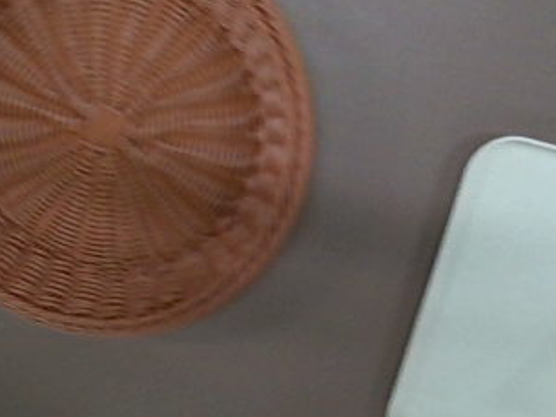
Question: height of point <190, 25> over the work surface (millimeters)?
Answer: Its height is 15 mm.

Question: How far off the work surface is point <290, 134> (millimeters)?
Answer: It's 54 mm up.

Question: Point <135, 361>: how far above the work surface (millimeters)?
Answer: Its height is 0 mm.

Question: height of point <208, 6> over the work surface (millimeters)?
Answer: Its height is 19 mm.

